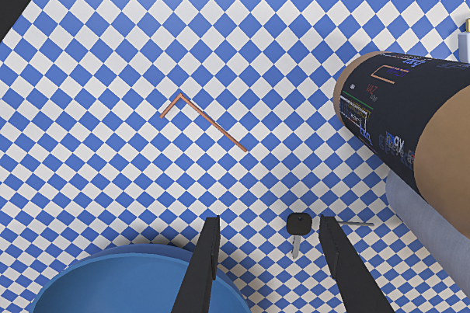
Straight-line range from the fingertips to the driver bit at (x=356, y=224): 16.2 cm.
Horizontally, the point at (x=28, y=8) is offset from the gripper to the left.
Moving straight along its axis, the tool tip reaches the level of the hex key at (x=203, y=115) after 10.5 cm.
